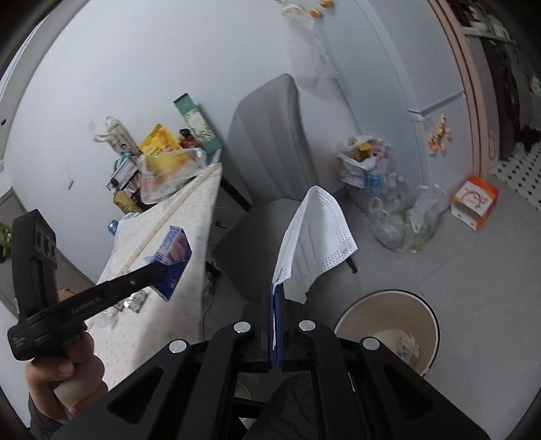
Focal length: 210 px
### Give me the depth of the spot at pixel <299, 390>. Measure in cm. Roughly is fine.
28

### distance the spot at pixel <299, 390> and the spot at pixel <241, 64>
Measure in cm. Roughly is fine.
126

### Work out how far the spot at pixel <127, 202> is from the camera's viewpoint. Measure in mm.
897

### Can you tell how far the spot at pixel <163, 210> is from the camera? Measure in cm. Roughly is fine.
65

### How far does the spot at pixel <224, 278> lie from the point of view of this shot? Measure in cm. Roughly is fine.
142

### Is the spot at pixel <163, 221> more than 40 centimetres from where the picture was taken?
yes

